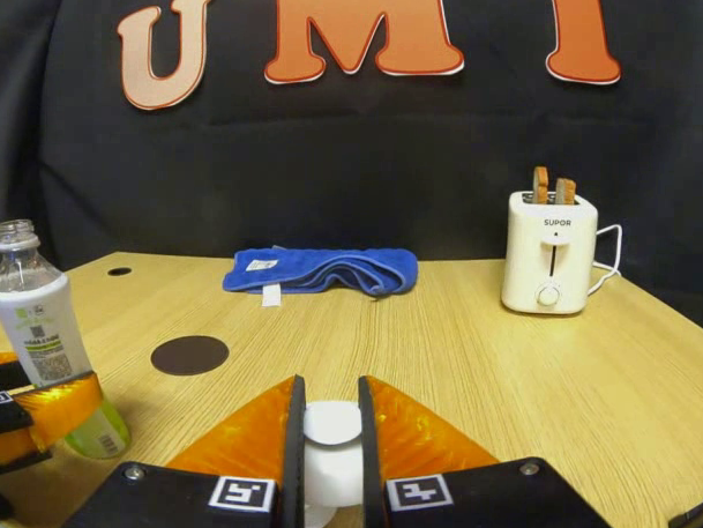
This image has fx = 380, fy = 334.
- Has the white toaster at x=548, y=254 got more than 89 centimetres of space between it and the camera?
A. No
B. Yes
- A.
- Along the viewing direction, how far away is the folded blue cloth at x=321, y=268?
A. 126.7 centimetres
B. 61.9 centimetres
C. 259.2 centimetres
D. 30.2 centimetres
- B.
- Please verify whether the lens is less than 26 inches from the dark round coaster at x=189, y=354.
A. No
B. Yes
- B.
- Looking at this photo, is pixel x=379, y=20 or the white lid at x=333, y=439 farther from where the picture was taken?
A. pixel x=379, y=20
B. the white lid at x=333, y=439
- A.
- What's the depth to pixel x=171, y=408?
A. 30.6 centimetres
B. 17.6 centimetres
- A.
